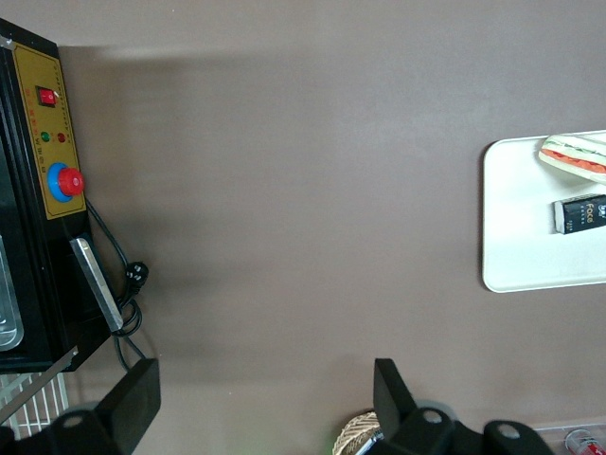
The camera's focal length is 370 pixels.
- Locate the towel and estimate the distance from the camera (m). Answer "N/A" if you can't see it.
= N/A
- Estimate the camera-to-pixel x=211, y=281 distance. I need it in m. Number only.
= 0.614
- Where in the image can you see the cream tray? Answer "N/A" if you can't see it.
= x=520, y=218
